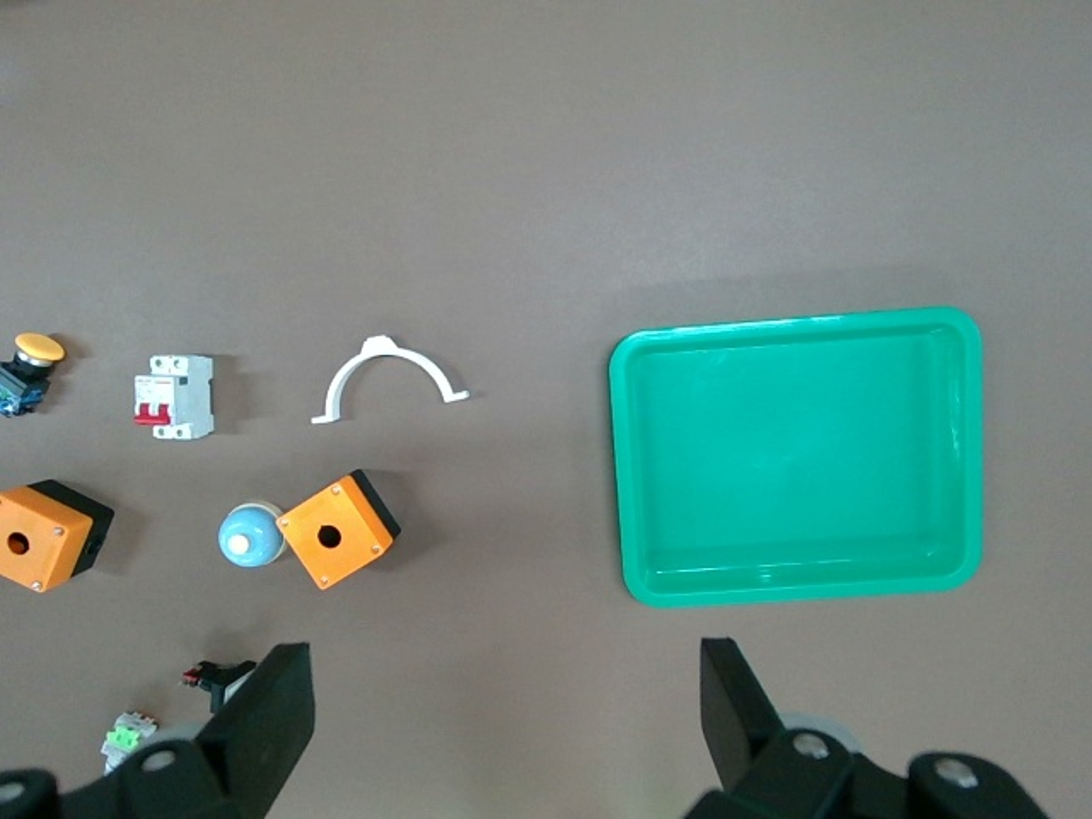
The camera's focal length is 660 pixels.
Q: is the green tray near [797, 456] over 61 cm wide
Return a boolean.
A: False
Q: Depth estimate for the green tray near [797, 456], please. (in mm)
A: ~628 mm.
